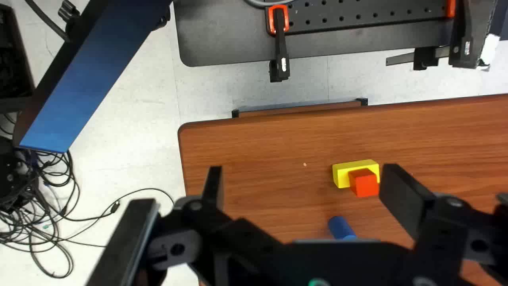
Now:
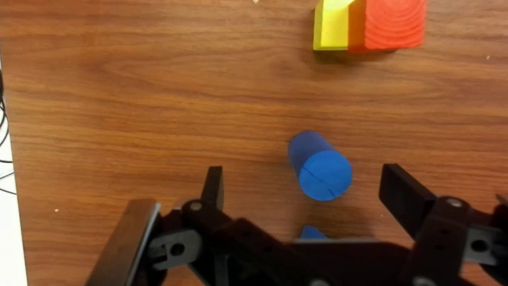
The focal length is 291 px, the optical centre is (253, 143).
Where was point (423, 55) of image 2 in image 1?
hidden
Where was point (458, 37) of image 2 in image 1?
hidden
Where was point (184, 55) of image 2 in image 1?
[276, 192]
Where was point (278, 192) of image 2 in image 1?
hidden
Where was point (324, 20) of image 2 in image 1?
[340, 178]
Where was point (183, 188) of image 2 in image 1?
hidden
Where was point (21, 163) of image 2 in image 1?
hidden
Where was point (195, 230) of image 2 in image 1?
on the gripper
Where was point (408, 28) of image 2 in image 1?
[375, 189]
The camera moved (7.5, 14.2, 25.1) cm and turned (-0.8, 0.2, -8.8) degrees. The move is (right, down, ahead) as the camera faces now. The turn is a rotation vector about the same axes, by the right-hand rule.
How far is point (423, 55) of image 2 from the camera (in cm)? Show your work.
Match in image 1: hidden, so can't triangulate
Estimated depth ≈ 21.1 cm
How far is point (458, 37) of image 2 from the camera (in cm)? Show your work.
Match in image 1: hidden, so can't triangulate
Estimated depth ≈ 20.8 cm
